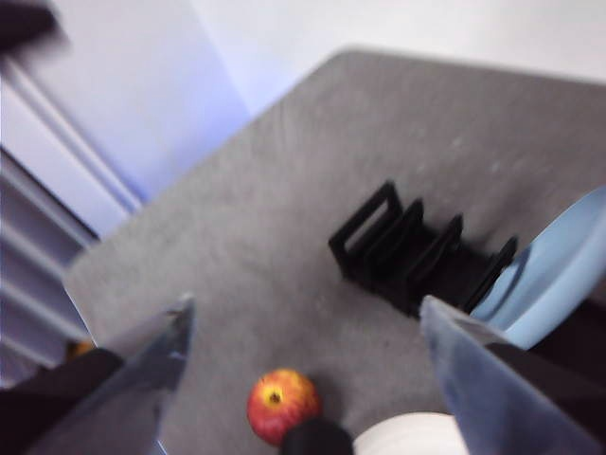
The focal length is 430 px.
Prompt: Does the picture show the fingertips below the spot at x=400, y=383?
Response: no

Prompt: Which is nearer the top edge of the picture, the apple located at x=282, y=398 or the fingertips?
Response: the fingertips

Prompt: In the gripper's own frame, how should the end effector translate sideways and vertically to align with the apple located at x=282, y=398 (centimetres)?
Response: left by 3 centimetres, down by 24 centimetres

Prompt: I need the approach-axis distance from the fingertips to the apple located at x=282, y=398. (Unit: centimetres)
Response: 21 centimetres

